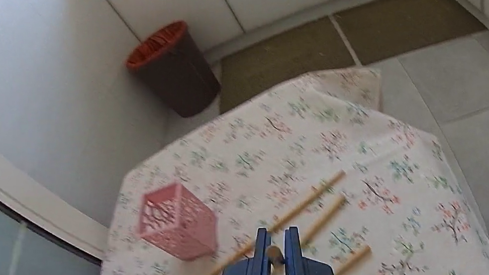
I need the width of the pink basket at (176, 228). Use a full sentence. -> The physical width of the pink basket at (176, 228) comes out to 128 millimeters.
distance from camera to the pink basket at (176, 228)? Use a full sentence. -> The camera sees the pink basket at (176, 228) at a depth of 370 millimeters.
